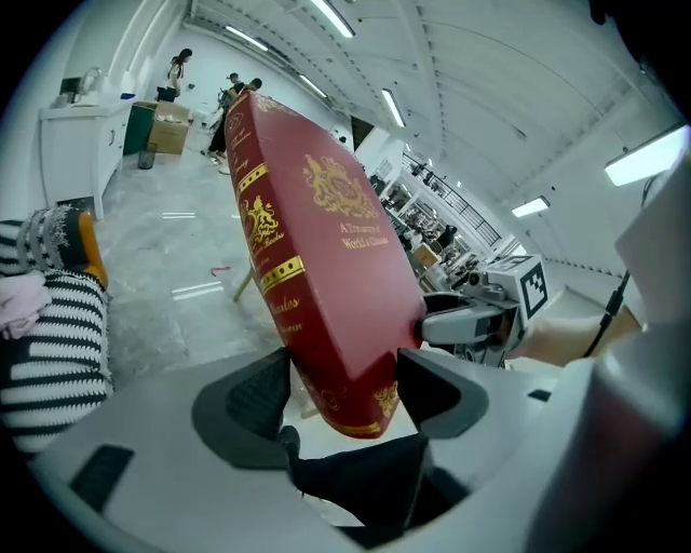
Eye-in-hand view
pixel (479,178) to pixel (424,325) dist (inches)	181.5
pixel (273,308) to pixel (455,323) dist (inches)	6.1
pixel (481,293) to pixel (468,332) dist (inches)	3.6
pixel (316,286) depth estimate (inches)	2.8
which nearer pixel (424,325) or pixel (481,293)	pixel (424,325)
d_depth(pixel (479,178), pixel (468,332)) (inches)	104.6
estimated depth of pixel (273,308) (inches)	3.0
